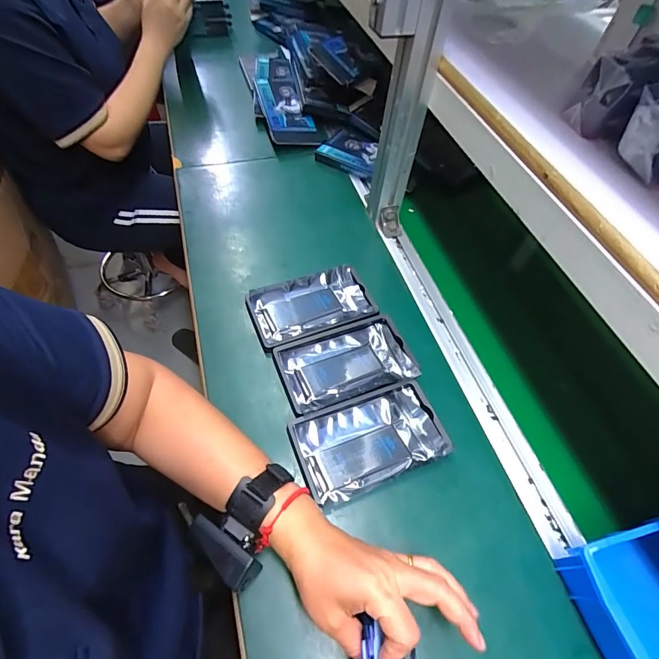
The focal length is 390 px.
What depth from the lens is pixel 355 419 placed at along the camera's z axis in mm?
433

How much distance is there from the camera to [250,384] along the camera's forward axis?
1.462 feet

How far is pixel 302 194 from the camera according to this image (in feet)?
2.194

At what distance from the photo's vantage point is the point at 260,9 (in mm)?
980

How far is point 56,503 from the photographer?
223 mm

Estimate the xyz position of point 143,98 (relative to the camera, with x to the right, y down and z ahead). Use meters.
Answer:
(-0.455, -0.562, 0.953)

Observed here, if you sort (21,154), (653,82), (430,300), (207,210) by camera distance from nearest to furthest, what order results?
(653,82), (430,300), (207,210), (21,154)

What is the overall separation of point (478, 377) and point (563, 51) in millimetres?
419

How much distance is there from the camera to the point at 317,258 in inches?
23.30

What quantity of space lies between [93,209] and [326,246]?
2.059 ft

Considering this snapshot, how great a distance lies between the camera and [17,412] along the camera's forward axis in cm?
21.4

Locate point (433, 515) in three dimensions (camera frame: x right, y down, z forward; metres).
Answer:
(0.105, 0.189, 0.391)

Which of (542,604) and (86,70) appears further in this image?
(86,70)

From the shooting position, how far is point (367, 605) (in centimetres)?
27.5

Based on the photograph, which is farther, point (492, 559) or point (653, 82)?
point (492, 559)

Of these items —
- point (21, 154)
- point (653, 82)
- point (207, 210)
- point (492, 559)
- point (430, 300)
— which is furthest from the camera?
point (21, 154)

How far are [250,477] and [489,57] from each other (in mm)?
548

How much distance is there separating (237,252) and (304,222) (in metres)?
0.133

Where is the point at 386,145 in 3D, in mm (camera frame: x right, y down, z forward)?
(77, -253, 546)

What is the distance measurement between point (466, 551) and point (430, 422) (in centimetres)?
12.7

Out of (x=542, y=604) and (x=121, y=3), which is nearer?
(x=542, y=604)

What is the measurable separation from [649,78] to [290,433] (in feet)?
1.446

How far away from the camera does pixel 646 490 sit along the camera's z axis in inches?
17.46
